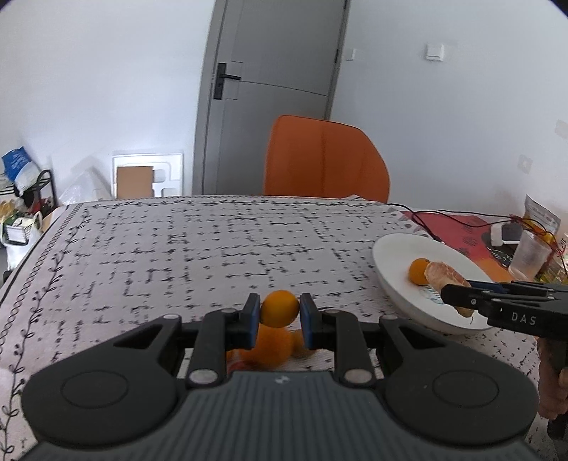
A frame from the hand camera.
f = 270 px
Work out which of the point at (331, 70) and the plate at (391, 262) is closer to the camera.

the plate at (391, 262)

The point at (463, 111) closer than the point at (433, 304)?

no

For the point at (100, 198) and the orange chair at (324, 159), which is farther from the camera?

the point at (100, 198)

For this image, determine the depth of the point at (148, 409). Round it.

0.04 metres

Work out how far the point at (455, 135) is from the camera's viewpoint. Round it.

0.82 metres

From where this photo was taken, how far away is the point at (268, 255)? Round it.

0.33 metres

